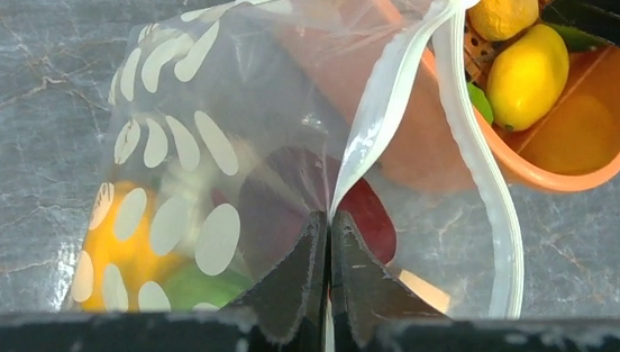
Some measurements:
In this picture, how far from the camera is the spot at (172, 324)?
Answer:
3.4 centimetres
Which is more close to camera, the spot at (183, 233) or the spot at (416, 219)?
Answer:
the spot at (183, 233)
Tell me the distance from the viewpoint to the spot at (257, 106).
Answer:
17.8 centimetres
